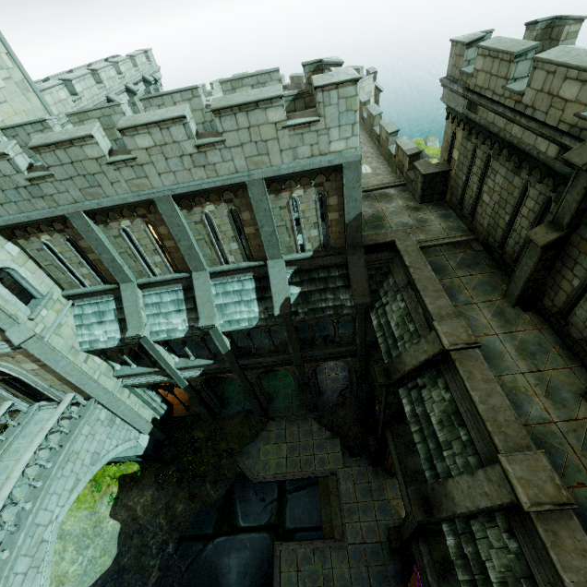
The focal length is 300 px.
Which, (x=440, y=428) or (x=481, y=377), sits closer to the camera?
(x=481, y=377)

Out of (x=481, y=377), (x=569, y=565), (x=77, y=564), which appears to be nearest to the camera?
(x=569, y=565)

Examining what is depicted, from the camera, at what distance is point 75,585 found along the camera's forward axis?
1445 centimetres

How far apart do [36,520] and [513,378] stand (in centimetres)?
1673

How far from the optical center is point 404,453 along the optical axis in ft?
34.8

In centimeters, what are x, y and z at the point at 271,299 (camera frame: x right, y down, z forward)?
(-93, 26, 1273)

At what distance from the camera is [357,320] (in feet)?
42.1

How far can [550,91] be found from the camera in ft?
24.0

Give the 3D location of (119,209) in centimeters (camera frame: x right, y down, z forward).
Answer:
(-610, -293, 1037)

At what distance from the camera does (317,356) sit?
49.0 feet

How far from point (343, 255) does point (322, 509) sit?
13077 millimetres

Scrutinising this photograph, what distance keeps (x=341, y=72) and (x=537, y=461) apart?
10.3 m

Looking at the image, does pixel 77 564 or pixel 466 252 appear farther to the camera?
pixel 77 564

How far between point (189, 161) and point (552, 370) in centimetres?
1192

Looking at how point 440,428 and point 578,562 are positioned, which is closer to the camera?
point 578,562

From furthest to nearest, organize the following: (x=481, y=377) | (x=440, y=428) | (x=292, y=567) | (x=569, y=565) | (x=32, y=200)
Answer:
(x=292, y=567) → (x=32, y=200) → (x=440, y=428) → (x=481, y=377) → (x=569, y=565)

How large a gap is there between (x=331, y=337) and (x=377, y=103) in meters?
27.5

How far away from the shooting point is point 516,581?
18.9ft

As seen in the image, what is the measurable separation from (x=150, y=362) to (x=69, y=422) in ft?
13.3

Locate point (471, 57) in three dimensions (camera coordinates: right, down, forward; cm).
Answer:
(645, -856, 1072)

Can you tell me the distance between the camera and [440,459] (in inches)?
309

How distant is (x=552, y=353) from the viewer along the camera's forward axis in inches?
323

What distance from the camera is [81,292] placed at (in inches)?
506
